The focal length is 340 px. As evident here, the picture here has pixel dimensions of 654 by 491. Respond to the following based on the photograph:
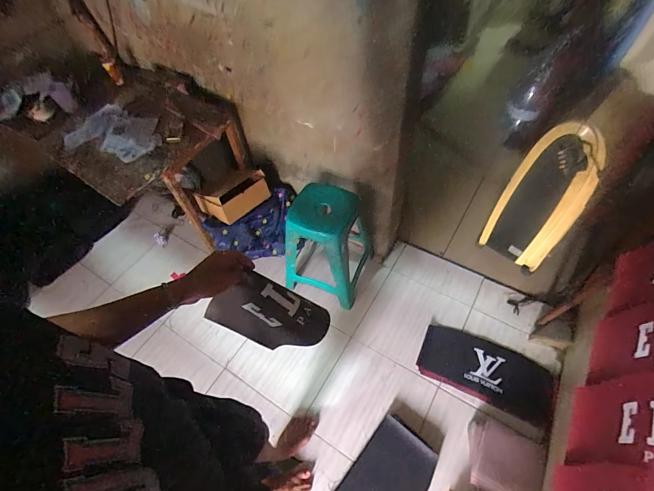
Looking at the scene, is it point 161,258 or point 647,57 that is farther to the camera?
point 161,258

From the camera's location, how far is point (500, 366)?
4.219 feet

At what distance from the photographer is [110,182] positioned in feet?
3.889

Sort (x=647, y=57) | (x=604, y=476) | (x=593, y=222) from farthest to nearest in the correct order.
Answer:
1. (x=593, y=222)
2. (x=647, y=57)
3. (x=604, y=476)

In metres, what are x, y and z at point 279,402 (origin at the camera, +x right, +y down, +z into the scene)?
(-0.186, 0.608, 1.300)

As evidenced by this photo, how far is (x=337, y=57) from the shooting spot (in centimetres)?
102.4

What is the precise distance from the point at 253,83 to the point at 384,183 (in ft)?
2.147

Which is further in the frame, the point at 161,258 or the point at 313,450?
the point at 161,258

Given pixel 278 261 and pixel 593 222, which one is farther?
pixel 278 261

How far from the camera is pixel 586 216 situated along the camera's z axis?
4.169 ft

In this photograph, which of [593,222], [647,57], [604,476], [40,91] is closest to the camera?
[604,476]

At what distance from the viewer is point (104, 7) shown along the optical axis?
1.488m

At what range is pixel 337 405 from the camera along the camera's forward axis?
1.280 metres

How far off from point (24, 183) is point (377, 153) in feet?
4.296

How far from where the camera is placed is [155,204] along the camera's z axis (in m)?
1.818

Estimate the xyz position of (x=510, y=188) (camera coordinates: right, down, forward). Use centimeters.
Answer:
(69.1, -21.6, 126.4)

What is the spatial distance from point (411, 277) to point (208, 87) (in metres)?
1.220

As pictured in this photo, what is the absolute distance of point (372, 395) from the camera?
50.75 inches

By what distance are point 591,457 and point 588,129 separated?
2.751 feet

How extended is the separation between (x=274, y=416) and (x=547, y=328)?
110.3 centimetres

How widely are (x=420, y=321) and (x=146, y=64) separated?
1757mm

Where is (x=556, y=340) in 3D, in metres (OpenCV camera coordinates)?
(0.888, 0.369, 1.297)

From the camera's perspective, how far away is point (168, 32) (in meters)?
1.384
